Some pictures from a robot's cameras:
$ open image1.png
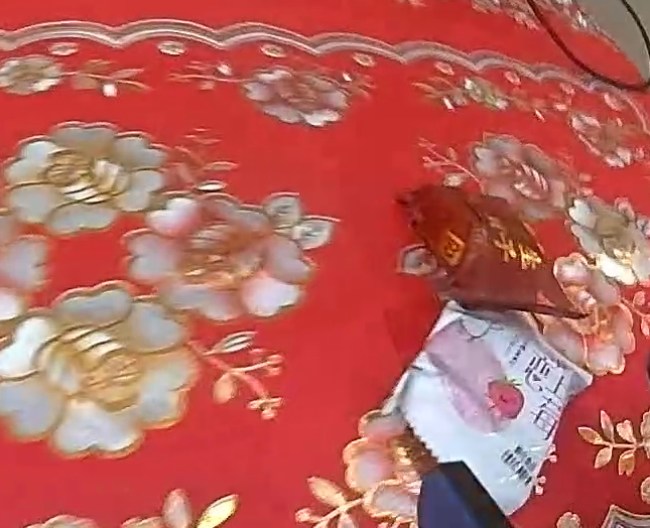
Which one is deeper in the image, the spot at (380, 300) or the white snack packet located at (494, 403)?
The spot at (380, 300)

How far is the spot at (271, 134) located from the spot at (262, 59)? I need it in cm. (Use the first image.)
6 cm

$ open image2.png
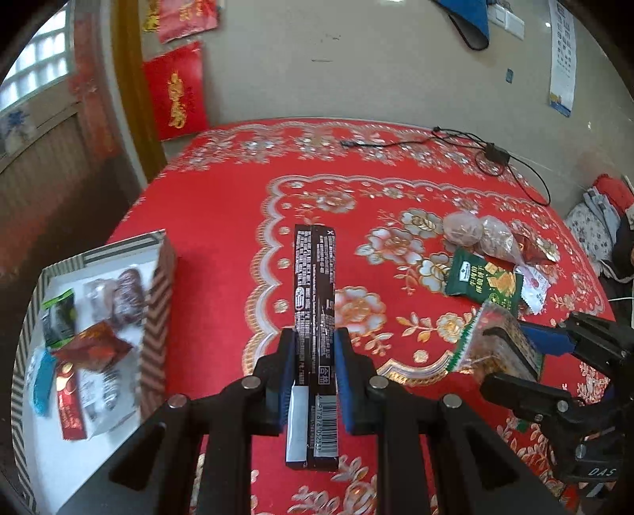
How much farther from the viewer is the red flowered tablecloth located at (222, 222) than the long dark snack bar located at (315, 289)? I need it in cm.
13 cm

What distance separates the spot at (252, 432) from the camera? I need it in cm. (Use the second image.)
7 cm

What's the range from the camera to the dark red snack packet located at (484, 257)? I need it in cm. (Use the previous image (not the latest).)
20 cm

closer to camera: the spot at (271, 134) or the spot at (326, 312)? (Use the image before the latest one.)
The spot at (326, 312)

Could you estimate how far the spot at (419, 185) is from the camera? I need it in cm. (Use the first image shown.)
26 cm

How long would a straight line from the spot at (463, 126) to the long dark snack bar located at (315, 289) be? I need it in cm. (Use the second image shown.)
73 cm

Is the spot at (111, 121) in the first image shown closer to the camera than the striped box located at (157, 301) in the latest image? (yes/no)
No

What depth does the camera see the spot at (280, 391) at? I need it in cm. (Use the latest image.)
8 cm

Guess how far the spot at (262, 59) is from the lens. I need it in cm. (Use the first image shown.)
28 cm

